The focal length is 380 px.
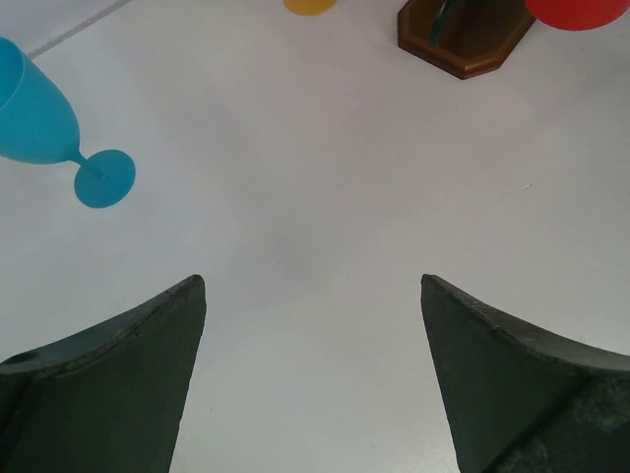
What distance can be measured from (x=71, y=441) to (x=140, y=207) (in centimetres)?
39.8

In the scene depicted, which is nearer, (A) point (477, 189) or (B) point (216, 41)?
(A) point (477, 189)

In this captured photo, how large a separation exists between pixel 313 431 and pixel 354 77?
381mm

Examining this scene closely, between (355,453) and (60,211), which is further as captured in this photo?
(60,211)

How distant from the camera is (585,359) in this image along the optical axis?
6.9cm

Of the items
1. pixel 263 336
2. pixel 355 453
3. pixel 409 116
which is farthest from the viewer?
pixel 409 116

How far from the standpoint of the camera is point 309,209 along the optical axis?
1.334ft

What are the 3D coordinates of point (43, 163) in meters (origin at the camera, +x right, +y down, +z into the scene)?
(-0.253, -0.068, 0.350)

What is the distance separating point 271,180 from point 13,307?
309mm

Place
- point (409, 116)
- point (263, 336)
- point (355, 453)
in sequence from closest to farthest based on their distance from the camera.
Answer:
point (355, 453)
point (263, 336)
point (409, 116)

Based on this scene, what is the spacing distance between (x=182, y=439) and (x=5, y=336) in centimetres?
22.5

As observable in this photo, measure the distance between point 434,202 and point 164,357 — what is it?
337mm

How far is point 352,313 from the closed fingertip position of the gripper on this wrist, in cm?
23.0

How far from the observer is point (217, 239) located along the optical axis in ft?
1.334

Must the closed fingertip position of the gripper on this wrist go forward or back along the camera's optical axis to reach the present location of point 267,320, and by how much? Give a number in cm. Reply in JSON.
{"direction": "forward", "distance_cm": 22.7}

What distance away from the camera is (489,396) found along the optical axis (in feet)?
0.297

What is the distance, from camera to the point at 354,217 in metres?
0.399

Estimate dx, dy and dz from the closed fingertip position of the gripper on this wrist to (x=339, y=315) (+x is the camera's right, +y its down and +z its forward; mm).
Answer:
(23, 57, 221)

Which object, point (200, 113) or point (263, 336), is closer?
point (263, 336)

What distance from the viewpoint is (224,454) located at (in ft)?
1.128

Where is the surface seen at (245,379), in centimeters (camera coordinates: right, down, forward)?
(-6.9, 13.5, 36.2)

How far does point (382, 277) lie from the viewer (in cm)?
37.7

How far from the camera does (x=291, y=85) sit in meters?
0.456

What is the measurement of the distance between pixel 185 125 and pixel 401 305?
0.322m

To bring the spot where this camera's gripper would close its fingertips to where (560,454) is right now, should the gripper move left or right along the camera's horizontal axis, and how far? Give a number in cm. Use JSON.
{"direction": "right", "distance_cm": 4.6}

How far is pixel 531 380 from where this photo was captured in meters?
0.073

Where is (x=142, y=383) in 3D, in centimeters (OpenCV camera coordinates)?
(-4.4, 3.6, 9.5)
